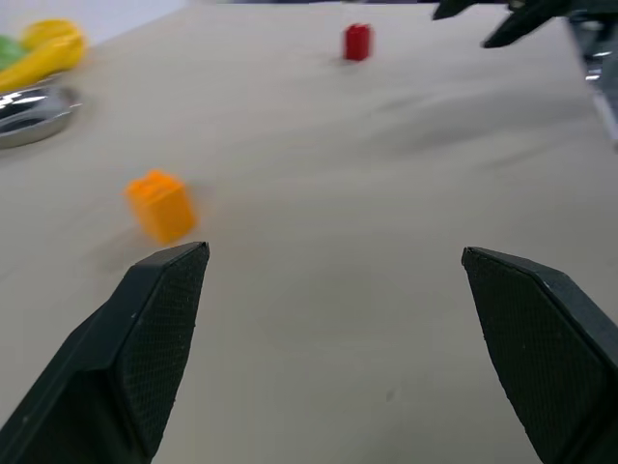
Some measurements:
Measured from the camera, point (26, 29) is 56.7 centimeters away.
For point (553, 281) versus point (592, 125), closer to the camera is point (553, 281).
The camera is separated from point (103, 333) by 6.1 centimeters.
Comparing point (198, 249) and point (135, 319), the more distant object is point (198, 249).
